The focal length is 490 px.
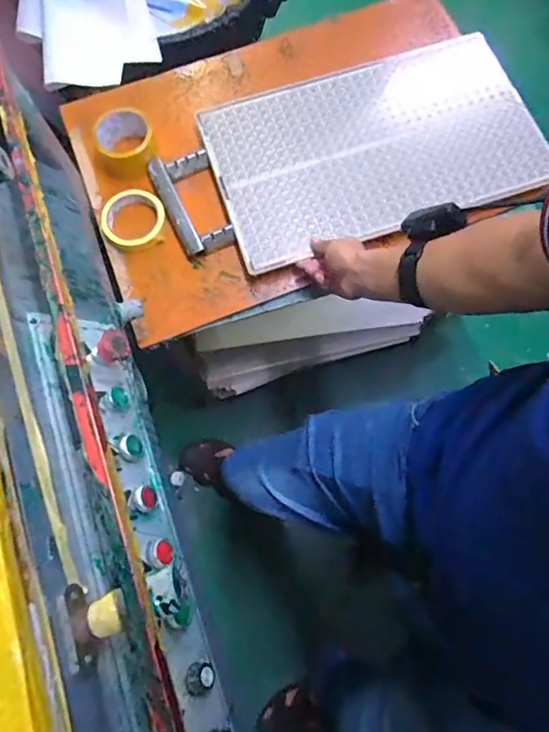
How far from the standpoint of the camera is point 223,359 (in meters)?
1.193

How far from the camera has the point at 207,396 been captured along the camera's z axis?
1.233 metres

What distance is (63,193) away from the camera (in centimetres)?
65.7

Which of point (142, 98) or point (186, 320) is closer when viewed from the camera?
point (186, 320)

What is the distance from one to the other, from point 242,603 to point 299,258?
875 millimetres

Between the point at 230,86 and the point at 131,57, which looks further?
the point at 131,57

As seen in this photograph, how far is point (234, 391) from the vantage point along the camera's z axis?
4.015 ft

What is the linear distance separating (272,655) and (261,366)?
67.3 centimetres

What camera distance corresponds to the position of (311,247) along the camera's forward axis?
714 mm

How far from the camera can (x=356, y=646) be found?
3.825ft

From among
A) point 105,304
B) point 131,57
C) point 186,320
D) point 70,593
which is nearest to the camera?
point 70,593

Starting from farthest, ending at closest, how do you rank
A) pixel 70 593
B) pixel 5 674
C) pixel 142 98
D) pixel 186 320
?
pixel 142 98 → pixel 186 320 → pixel 70 593 → pixel 5 674

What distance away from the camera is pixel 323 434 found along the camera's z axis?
644 mm

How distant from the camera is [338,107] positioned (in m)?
0.785

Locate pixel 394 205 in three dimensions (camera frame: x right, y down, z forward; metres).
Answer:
(0.181, -0.245, 0.730)

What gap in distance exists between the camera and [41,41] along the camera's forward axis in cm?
96.7

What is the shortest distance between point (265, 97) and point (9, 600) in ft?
2.578

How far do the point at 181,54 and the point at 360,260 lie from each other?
0.690 meters

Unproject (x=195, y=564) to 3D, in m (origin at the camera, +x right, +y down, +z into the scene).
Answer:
(-0.194, 0.488, 1.238)

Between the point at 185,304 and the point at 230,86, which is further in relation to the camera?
the point at 230,86

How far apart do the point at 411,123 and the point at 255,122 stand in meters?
0.252

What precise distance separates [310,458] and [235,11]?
915 millimetres

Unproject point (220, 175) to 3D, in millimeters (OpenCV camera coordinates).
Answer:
(-83, -297, 751)
